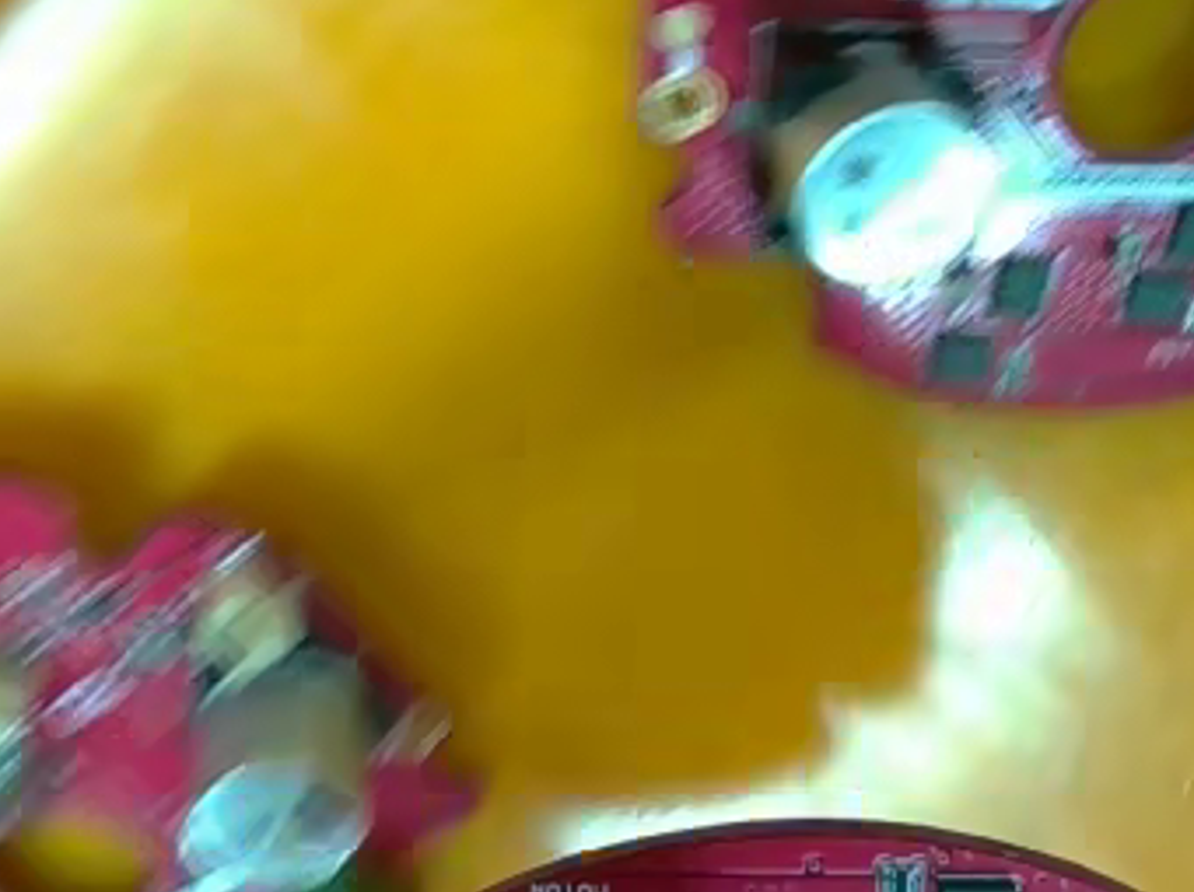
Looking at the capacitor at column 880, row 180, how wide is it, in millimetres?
15
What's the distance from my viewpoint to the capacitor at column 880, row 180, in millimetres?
106
